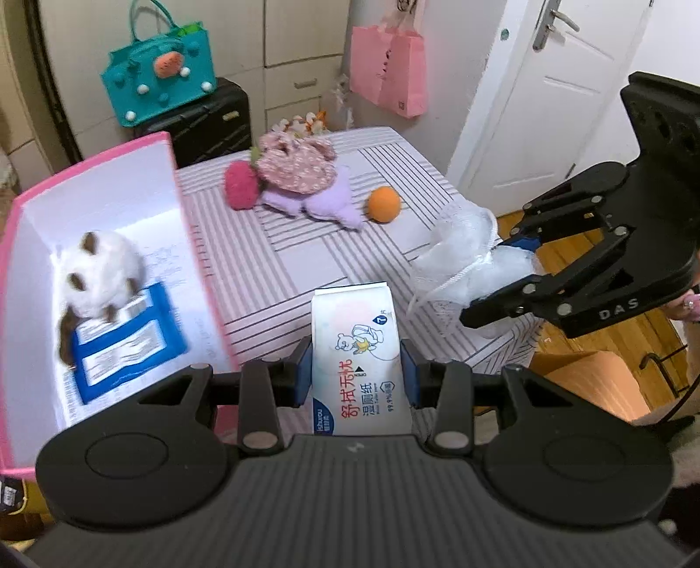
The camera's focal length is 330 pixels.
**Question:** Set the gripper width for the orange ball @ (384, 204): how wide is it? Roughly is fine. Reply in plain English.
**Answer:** Width-wise, the orange ball @ (384, 204) comes in at 41 mm.

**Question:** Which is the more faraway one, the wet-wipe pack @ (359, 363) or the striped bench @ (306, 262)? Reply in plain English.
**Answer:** Comparing the striped bench @ (306, 262) and the wet-wipe pack @ (359, 363), the more distant object is the striped bench.

